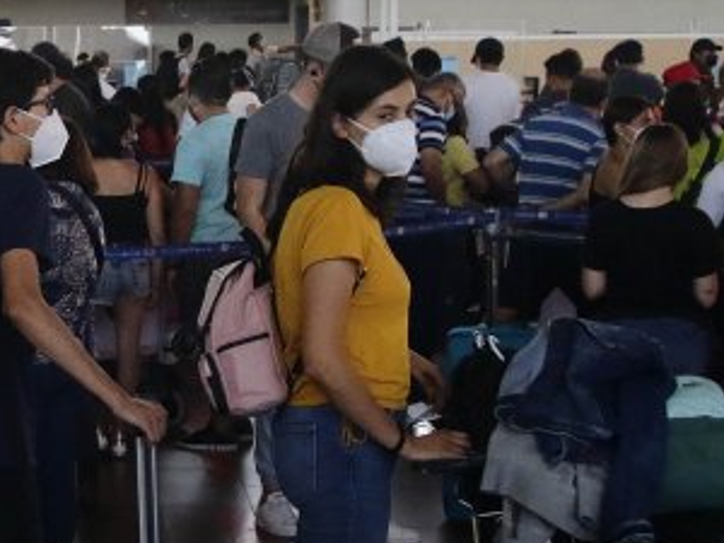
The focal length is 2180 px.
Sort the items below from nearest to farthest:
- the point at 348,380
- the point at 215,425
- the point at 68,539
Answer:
the point at 348,380 < the point at 68,539 < the point at 215,425

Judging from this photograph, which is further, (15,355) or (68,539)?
(68,539)

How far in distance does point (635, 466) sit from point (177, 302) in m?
7.55

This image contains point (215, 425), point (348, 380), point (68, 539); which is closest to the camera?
point (348, 380)

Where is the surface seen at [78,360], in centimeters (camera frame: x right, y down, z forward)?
(-55, 17, 417)

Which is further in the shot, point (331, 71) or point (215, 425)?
point (215, 425)

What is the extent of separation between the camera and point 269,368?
4056mm

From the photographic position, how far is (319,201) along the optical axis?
4067 millimetres

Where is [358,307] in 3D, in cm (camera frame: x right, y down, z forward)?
(-1, 7, 406)

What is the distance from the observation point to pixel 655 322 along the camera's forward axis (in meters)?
7.01

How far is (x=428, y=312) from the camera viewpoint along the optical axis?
33.7 feet

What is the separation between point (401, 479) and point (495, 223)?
1.74 meters

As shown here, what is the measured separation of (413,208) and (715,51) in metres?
8.82

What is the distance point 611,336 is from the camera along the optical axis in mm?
3958

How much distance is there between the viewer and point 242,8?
2808 centimetres

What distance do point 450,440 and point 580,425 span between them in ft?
0.84

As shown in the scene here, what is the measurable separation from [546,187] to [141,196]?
2.15m

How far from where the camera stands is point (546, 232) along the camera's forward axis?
34.1 ft

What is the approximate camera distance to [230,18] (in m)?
28.1

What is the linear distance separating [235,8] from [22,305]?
2415cm

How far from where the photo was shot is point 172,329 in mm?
11291

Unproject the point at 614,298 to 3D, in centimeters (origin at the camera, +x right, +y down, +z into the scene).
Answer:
(80, 9, 708)
